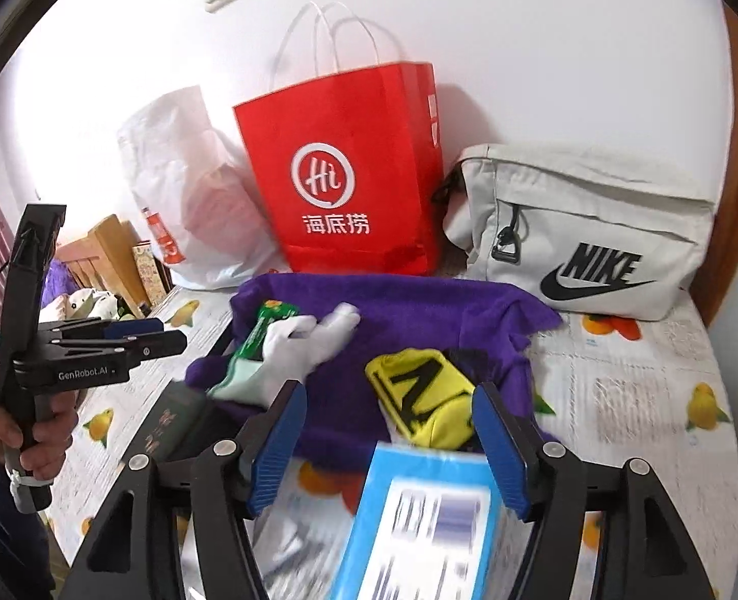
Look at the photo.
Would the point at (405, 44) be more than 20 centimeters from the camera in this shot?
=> Yes.
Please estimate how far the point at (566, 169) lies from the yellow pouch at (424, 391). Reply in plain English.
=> About 25.8 centimeters apart.
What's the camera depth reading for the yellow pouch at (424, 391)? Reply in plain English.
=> Around 25.5 centimeters.
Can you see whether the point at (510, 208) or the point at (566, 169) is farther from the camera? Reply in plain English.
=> I think the point at (510, 208).
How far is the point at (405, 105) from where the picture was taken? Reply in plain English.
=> Maybe 26.6 centimeters.
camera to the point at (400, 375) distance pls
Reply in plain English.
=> It's roughly 27.6 centimeters from the lens.
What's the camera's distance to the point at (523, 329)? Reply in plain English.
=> I'd estimate 29.7 centimeters.
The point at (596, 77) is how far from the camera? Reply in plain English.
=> Maybe 24.3 centimeters.
